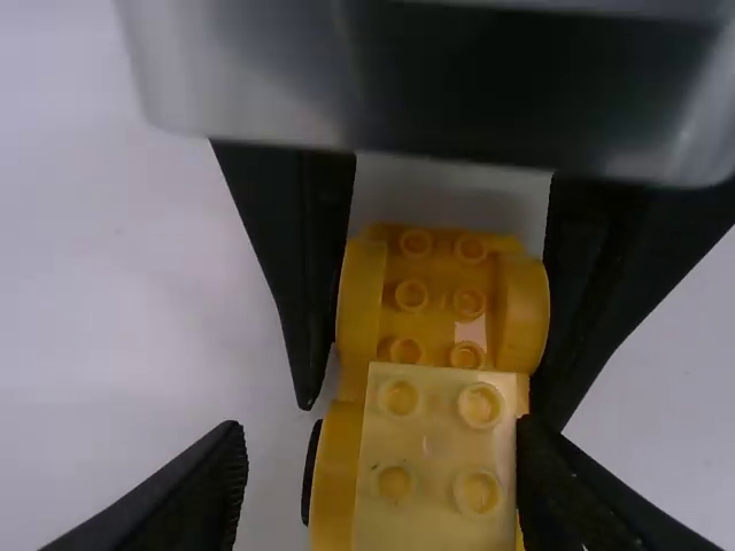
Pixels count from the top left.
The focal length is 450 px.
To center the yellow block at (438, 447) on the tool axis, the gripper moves 0.5 inches right and 0.0 inches down.
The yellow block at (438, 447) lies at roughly 3.7 inches from the camera.
